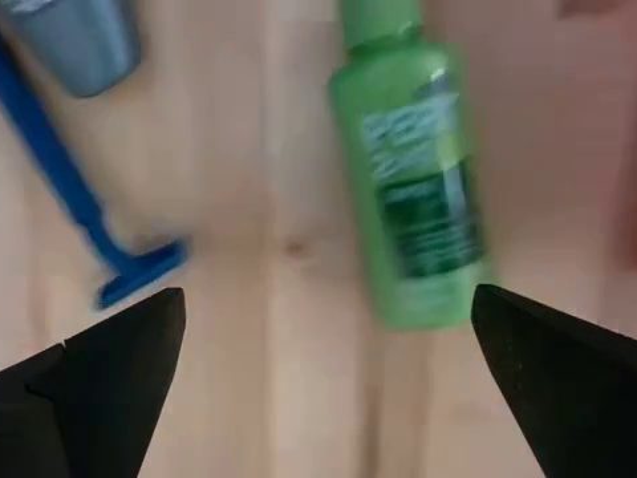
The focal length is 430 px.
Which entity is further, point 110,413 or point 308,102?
point 308,102

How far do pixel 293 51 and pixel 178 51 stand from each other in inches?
1.51

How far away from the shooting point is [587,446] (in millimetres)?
75

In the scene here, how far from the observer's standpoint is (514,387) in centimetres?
9.4

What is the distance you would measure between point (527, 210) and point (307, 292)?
7.9 cm

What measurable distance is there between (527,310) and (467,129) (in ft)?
0.23

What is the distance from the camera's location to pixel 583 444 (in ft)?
0.25

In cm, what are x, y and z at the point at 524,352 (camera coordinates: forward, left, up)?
(9.0, -4.2, -2.3)

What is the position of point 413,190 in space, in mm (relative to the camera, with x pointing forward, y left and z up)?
(118, -25, 13)

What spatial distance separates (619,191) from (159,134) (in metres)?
0.15

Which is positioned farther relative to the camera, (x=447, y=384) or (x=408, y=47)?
(x=447, y=384)

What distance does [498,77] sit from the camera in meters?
0.14

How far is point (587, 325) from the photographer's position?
83mm

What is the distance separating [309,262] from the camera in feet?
0.51

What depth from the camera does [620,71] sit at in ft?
0.44

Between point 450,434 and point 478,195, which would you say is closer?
point 478,195

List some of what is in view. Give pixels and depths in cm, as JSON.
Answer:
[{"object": "bright green mini bottle", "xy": [406, 186], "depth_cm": 11.8}]

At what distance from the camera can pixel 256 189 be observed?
0.490 feet
